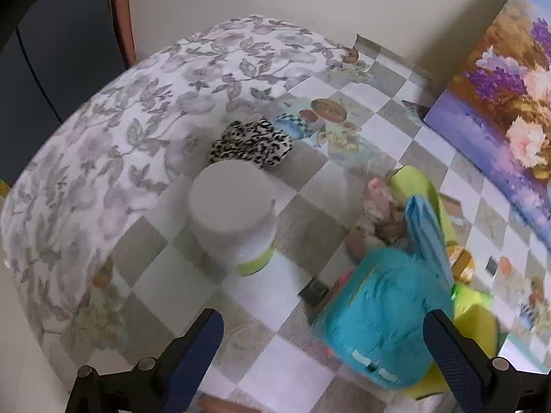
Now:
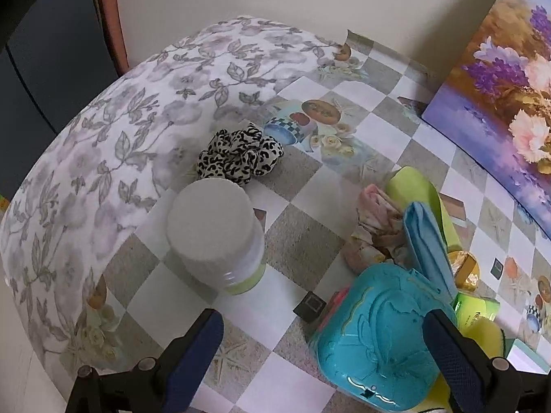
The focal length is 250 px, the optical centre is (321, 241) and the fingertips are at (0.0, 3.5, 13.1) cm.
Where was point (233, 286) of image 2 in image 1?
[244, 264]
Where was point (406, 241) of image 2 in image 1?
[406, 232]
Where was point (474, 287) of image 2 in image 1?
[469, 281]
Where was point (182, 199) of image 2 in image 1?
[204, 178]
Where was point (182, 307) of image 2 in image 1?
[190, 287]
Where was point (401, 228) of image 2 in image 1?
[402, 219]
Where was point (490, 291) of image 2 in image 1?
[485, 286]
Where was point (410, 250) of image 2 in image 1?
[410, 240]
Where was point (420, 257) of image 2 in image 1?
[420, 246]
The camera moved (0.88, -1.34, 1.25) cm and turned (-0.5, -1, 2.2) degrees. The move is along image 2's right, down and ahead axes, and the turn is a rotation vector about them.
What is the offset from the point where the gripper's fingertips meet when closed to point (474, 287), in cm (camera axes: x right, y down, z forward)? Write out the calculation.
Match in image 1: (469, 281)
Lens distortion: too large to triangulate
Depth ≈ 22.6 cm
Right of the camera ≈ 16.1 cm
Down from the camera ≈ 4.9 cm
Offset = (right, down, depth) − fingertips = (16.1, 4.9, 22.6) − (0.0, 3.5, 13.1) = (16.1, 1.4, 9.5) cm
Between the fingers? no
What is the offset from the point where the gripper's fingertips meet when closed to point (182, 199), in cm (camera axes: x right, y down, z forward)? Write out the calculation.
Match in image 1: (204, 178)
Lens distortion: too large to triangulate
Depth ≈ 12.0 cm
Right of the camera ≈ -7.6 cm
Down from the camera ≈ -2.3 cm
Offset = (right, down, depth) − fingertips = (-7.6, -2.3, 12.0) − (0.0, 3.5, 13.1) = (-7.6, -5.8, -1.1) cm
Between the fingers? no
